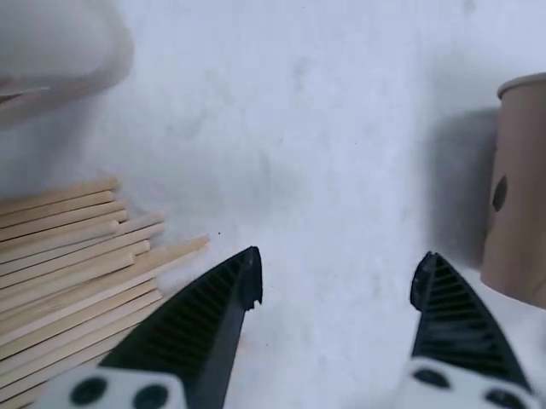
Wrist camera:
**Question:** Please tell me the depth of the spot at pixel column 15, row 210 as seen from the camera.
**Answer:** about 17.5 cm

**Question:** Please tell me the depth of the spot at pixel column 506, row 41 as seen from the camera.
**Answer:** about 20.4 cm

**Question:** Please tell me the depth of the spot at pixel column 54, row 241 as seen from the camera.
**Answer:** about 17.4 cm

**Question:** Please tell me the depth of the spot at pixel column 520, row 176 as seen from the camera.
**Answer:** about 14.1 cm

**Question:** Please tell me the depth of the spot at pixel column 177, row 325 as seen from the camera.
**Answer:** about 9.4 cm

